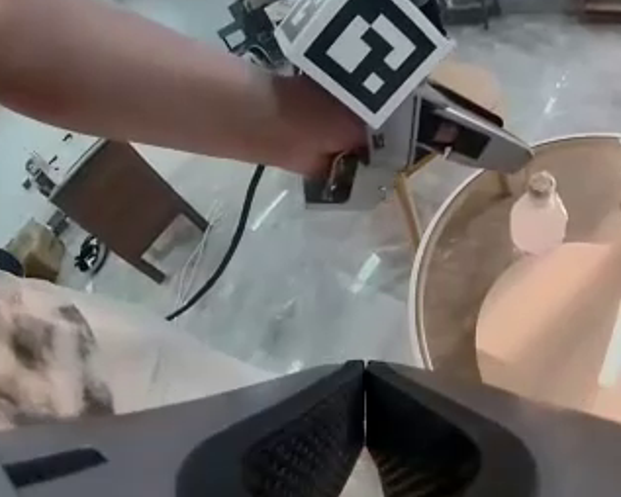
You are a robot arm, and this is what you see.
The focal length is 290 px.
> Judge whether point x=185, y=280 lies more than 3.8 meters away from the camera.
no
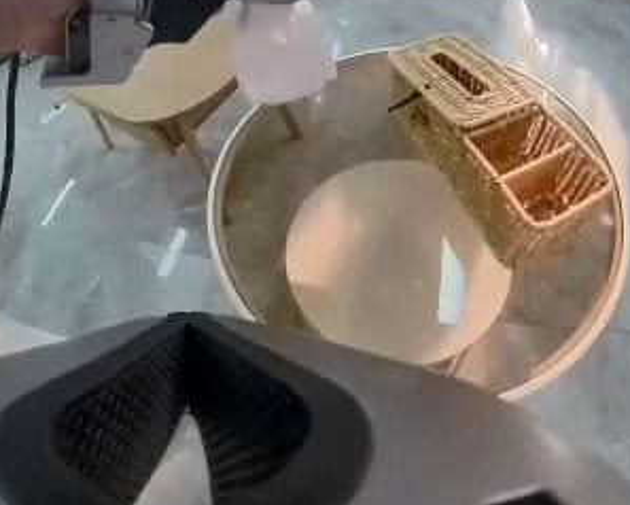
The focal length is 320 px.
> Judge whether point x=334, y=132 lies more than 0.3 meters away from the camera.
yes
